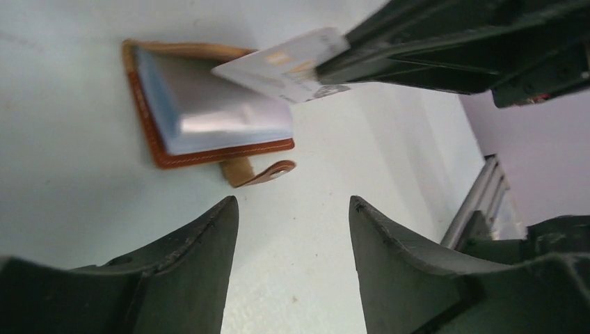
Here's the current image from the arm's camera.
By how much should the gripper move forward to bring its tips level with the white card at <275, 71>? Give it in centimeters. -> About 3.9 centimeters.
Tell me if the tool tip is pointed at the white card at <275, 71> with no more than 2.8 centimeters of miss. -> no
